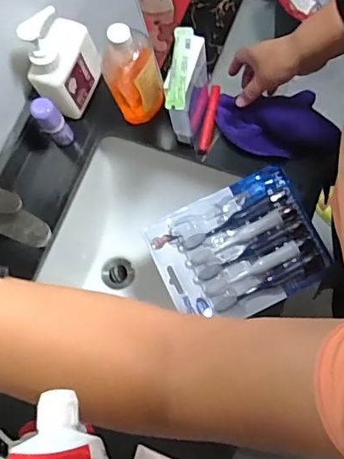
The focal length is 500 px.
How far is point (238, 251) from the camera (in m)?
0.728
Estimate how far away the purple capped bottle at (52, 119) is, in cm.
74.6
